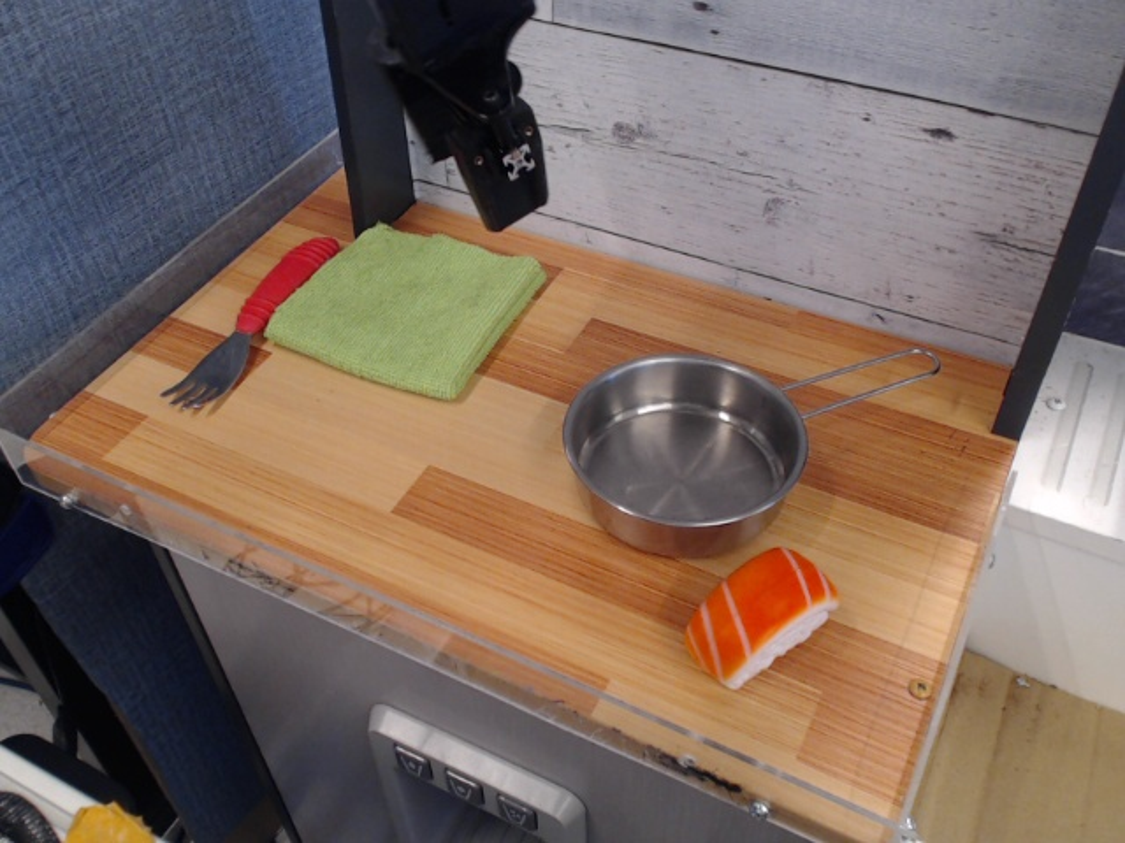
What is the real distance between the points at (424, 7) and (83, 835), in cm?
26.7
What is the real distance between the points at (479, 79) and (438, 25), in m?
0.023
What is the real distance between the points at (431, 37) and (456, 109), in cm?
3.1
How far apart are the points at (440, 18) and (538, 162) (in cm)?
6.0
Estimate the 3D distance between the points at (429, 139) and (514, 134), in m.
0.083
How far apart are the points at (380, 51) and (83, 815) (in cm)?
28.8
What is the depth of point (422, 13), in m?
0.357
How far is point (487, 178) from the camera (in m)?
0.382
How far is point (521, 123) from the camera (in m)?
0.373
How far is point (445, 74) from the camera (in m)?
0.368
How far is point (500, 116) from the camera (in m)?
0.358
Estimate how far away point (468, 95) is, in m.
0.359
